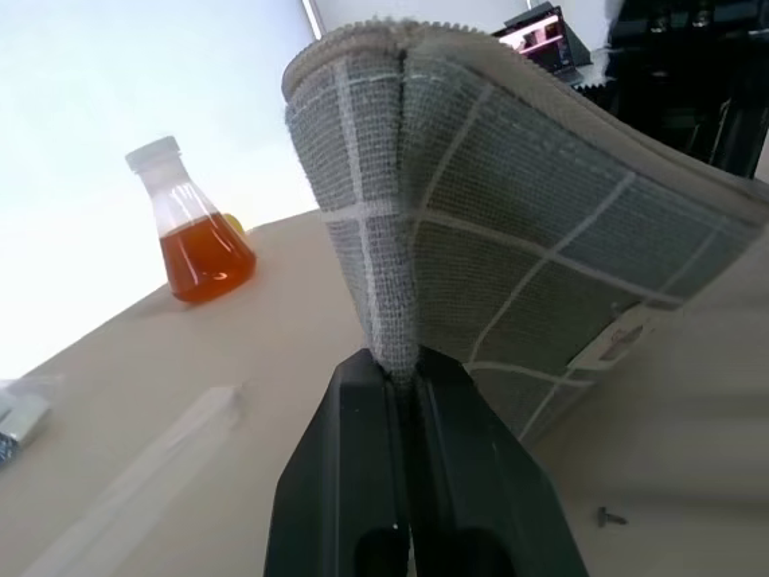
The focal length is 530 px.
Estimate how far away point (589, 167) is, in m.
0.101
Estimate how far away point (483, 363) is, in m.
0.128
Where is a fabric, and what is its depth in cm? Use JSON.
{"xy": [498, 229], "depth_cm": 10.2}
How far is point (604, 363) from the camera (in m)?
0.160
